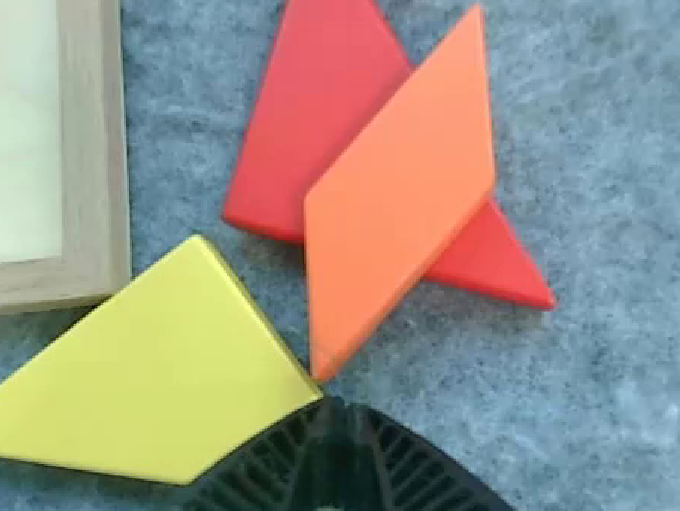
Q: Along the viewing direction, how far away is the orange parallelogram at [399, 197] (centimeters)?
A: Roughly 12.6 cm.
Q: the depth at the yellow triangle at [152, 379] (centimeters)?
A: 13.5 cm.
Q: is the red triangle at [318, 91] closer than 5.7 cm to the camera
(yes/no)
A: no
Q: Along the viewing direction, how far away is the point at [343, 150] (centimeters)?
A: Its depth is about 13.8 cm.
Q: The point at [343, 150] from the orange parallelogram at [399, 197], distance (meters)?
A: Somewhere around 0.019 m.
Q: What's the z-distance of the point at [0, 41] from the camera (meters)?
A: Depth: 0.165 m.
